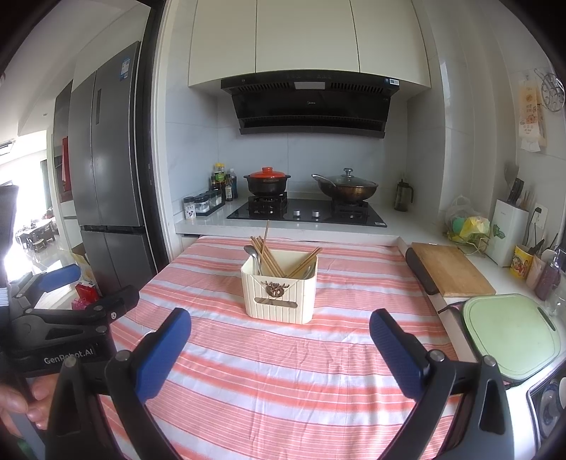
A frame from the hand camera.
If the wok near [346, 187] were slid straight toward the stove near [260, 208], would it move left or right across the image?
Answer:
Left
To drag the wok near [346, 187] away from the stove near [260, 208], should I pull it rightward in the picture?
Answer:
Yes
